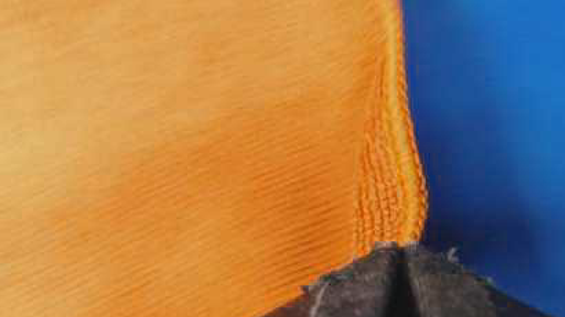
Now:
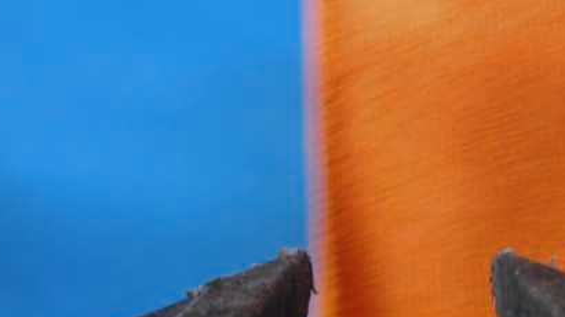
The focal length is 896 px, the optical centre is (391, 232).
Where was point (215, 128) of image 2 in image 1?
out of view
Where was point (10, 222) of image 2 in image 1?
out of view
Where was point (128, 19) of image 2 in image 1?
out of view
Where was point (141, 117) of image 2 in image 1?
out of view
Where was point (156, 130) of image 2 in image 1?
out of view
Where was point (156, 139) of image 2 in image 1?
out of view
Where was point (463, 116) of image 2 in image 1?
out of view
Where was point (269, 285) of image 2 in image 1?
on the gripper
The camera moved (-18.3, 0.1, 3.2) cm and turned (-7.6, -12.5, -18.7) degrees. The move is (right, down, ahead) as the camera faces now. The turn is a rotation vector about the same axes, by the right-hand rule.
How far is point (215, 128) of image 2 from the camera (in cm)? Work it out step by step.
Match in image 1: out of view, so can't triangulate
Estimated depth ≈ 23.8 cm
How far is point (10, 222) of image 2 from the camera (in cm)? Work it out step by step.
Match in image 1: out of view, so can't triangulate
Estimated depth ≈ 24.9 cm
